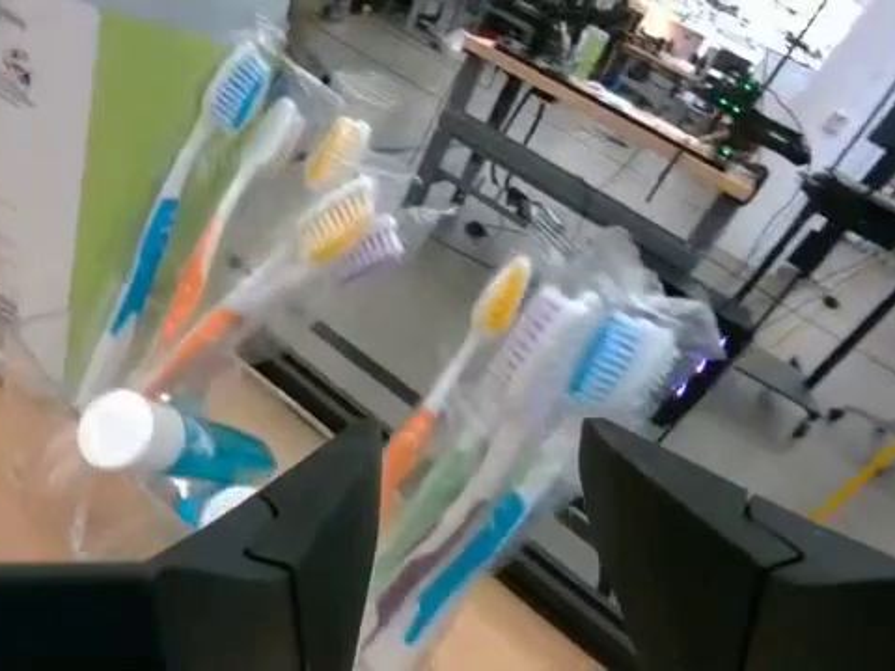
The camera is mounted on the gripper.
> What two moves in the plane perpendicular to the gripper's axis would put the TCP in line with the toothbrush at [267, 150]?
To face the toothbrush at [267, 150] head-on, the hand should translate 6.9 centimeters left and 4.3 centimeters up.
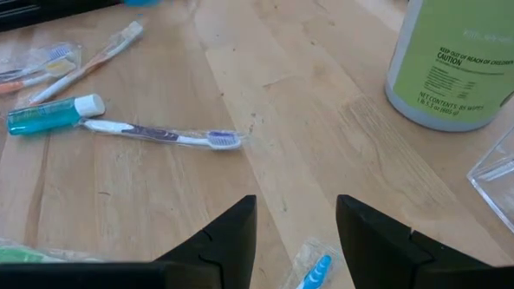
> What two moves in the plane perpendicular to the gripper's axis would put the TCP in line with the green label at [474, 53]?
To face the green label at [474, 53] head-on, the hand should translate 13.2 centimeters right and 5.6 centimeters up.
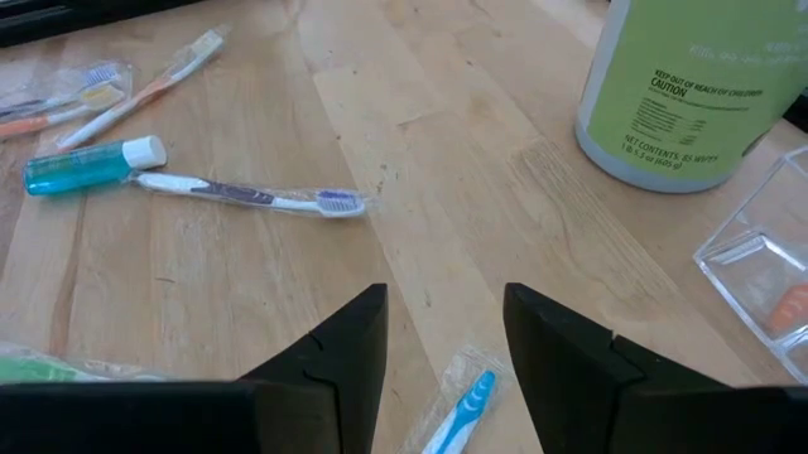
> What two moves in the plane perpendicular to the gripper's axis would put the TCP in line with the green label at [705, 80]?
To face the green label at [705, 80] head-on, the hand should translate 13.3 centimeters right and 5.4 centimeters up.
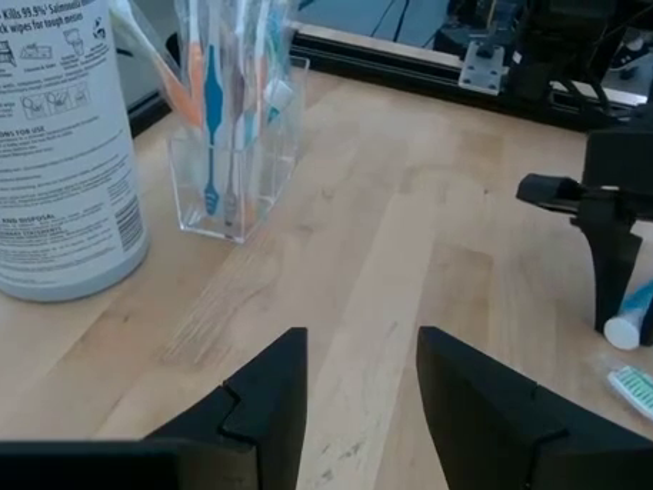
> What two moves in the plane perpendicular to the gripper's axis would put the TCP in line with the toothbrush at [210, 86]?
To face the toothbrush at [210, 86] head-on, the hand should translate 7.9 centimeters left and 6.0 centimeters up.
